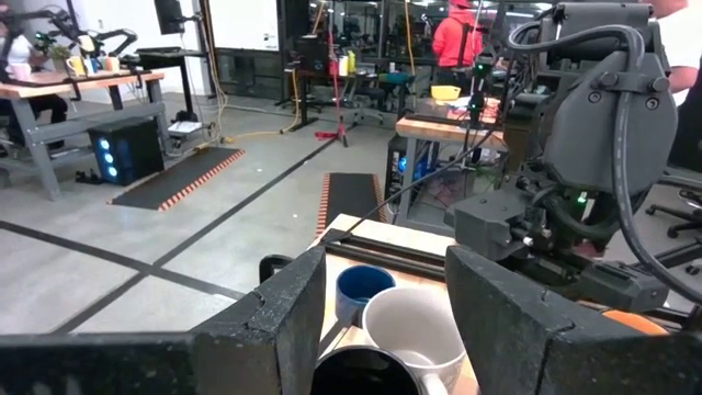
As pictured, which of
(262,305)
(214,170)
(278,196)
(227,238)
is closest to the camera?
(262,305)

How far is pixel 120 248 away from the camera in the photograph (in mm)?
2444

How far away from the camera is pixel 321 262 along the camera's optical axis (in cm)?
9.4

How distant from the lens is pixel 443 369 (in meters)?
0.30

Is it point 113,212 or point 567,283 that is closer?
point 567,283

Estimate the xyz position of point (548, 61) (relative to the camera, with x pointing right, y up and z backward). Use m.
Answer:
(0.152, 0.108, -0.274)

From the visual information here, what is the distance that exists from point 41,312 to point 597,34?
2.58 metres

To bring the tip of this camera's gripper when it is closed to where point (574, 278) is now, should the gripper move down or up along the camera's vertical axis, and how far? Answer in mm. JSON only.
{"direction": "down", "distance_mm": 40}

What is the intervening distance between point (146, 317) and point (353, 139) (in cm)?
359.5

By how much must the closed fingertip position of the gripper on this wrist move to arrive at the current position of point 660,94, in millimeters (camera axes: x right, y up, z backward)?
(166, 80, -91)

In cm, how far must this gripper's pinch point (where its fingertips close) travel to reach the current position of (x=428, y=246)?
81.8

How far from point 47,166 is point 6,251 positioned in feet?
3.19

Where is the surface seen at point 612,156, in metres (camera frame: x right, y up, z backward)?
(0.153, 0.026, -0.208)

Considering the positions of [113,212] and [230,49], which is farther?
[230,49]

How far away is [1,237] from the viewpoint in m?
2.52

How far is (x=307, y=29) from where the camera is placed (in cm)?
541.2

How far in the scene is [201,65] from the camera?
570.2 centimetres

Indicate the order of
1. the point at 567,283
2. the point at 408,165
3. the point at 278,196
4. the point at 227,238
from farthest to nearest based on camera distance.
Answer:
the point at 278,196 > the point at 227,238 > the point at 408,165 > the point at 567,283

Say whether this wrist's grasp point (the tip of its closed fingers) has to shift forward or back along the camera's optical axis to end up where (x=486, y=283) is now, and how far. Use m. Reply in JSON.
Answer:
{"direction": "back", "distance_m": 0.030}

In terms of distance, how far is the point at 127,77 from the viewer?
3255 mm

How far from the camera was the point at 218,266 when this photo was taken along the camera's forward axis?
230.8 centimetres

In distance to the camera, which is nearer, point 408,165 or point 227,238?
point 408,165

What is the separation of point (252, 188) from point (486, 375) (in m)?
3.49

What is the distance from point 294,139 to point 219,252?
2721 millimetres

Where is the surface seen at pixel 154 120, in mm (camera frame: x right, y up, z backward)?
(-2031, 815, -3577)

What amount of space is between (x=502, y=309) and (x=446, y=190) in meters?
3.19

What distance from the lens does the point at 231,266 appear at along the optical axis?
7.578 feet
